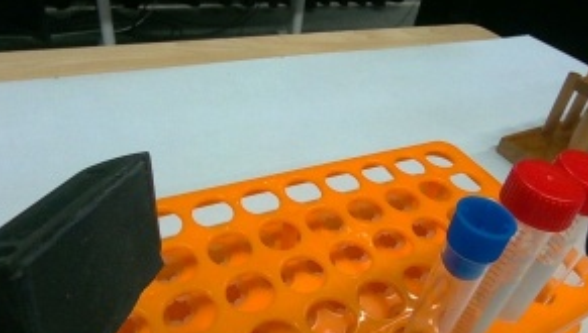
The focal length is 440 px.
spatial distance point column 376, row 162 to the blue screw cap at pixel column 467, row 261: 13.1 centimeters
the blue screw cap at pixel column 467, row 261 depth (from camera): 11.4 centimeters
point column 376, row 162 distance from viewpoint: 24.2 centimeters
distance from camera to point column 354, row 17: 240.9 centimeters
